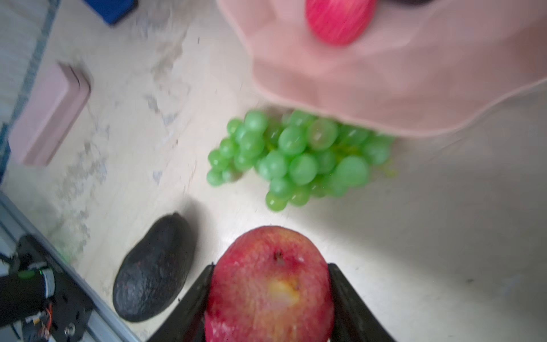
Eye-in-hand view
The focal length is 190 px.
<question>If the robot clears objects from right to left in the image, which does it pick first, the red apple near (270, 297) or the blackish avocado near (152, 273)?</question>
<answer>the red apple</answer>
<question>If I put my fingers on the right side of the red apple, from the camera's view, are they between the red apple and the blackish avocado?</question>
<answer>no</answer>
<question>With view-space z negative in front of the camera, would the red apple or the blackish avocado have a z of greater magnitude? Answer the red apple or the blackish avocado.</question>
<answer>the blackish avocado</answer>
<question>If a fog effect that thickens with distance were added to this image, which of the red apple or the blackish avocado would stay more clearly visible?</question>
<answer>the red apple</answer>
